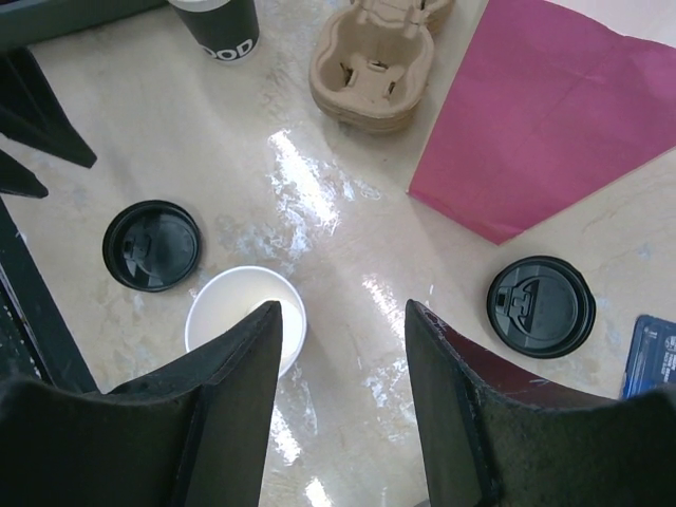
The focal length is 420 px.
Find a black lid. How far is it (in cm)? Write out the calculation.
Location: (541, 301)
Edge pixels: (516, 262), (565, 354)
Span in pixels = √((565 − 516)² + (354 − 262)²) = 104 px
True span ≈ 9.2 cm
Depth = focal length × true span / span in pixels = 420 × 9.2 / 104 = 37.2 cm
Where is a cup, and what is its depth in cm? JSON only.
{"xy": [224, 25], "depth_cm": 38.7}
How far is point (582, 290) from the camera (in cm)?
37.1
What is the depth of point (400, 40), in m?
0.389
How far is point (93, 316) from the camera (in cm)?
41.1
